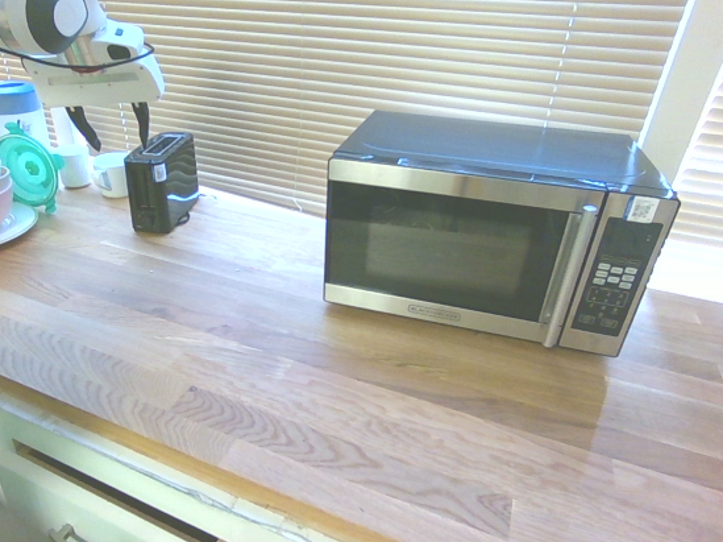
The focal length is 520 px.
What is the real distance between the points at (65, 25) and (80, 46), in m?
0.092
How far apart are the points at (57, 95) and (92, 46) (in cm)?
12.8
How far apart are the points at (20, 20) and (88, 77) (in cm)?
18.8
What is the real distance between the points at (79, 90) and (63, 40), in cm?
17.2
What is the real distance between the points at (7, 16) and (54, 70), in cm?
17.6
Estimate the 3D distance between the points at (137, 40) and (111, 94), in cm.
10.6
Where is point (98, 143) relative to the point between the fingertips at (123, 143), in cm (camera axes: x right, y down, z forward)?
-3.9, 0.3, -1.4
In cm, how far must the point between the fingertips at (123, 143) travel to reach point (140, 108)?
9.2
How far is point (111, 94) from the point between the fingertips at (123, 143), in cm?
11.2
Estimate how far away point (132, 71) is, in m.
0.803
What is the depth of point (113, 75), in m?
0.806
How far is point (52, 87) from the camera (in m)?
0.814
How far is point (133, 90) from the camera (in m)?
0.824
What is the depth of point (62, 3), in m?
0.639
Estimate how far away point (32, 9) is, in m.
0.614
